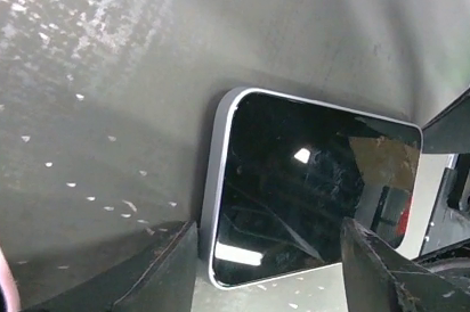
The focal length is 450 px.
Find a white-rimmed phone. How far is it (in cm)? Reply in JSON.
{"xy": [298, 164], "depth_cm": 17.7}
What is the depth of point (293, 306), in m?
0.203
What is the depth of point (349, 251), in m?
0.129
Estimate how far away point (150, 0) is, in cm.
12.9
